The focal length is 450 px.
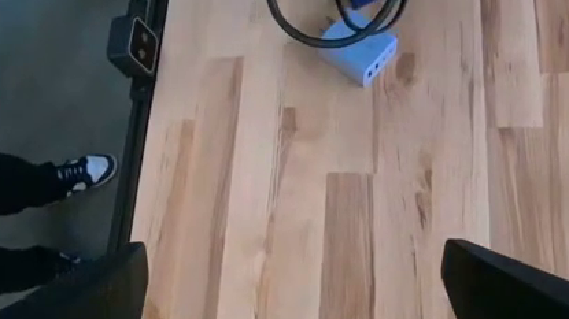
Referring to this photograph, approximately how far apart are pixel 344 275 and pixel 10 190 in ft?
3.17

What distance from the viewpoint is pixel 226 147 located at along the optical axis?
423mm

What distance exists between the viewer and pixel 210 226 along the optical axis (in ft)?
1.32

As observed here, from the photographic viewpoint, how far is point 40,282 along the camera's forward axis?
3.707ft

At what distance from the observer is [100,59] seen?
154.0cm

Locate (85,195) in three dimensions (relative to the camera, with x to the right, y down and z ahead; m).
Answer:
(-0.628, 0.112, 1.359)

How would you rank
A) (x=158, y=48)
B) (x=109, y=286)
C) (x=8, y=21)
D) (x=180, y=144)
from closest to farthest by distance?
1. (x=109, y=286)
2. (x=180, y=144)
3. (x=158, y=48)
4. (x=8, y=21)

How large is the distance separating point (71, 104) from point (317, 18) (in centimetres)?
130.8

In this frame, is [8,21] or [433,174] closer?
[433,174]

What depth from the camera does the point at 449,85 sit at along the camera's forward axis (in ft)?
1.32

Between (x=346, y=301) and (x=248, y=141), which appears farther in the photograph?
(x=248, y=141)

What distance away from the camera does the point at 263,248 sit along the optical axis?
1.268 feet

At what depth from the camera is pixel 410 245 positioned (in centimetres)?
36.6

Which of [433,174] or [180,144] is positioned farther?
[180,144]

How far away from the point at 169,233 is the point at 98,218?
103.8 centimetres

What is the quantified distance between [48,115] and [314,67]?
4.526 feet

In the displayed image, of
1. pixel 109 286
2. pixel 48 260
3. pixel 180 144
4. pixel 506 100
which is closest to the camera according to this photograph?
pixel 109 286

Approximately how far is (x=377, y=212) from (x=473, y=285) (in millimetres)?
287

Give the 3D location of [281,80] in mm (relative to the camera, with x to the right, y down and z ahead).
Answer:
(-3, -77, 434)

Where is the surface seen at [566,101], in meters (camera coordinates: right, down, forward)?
(0.234, -0.047, 0.379)

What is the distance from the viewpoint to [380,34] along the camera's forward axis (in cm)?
40.1

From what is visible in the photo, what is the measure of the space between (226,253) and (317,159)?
0.386 feet

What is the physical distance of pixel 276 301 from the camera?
1.214 feet
